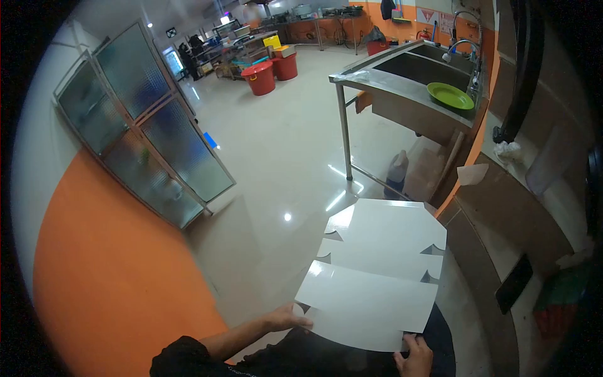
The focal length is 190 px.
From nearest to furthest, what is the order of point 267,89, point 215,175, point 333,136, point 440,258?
1. point 440,258
2. point 215,175
3. point 333,136
4. point 267,89

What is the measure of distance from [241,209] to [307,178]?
0.653 m

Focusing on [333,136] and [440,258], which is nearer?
[440,258]

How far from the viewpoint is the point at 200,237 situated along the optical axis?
1.361m

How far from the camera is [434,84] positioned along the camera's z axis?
57.5 centimetres

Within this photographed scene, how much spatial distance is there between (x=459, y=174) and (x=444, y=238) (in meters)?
0.143

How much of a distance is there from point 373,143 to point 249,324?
1737mm

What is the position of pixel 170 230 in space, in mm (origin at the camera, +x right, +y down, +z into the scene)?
(-958, 275, 1097)

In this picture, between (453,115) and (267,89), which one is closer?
(453,115)

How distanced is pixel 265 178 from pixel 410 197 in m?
1.193

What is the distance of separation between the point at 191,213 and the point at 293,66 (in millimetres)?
2588

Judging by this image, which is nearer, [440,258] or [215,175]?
[440,258]

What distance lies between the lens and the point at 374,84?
68.6 centimetres

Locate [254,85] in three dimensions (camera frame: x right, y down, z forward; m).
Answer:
(-0.770, -1.571, 2.484)

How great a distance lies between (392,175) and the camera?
113.0cm

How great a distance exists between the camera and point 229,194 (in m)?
1.599

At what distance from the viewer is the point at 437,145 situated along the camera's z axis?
1.422 m

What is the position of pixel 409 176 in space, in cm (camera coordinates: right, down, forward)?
(62.4, -8.8, 104.0)

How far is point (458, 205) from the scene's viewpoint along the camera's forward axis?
371 mm

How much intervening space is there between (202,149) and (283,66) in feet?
6.894

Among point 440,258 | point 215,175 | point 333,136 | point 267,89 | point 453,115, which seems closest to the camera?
point 440,258

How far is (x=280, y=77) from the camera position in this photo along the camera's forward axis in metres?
2.698

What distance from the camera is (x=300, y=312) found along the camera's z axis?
363 millimetres
